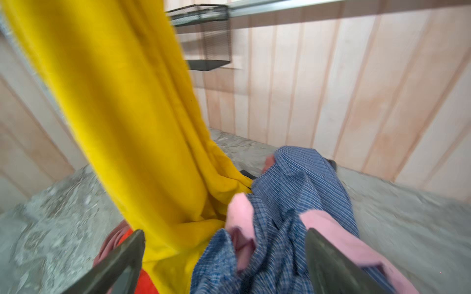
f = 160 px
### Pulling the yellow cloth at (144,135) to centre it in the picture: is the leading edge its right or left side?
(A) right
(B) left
A

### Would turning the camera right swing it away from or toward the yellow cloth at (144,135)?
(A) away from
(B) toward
A

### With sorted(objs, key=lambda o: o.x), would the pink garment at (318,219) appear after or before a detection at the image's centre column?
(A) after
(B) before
A

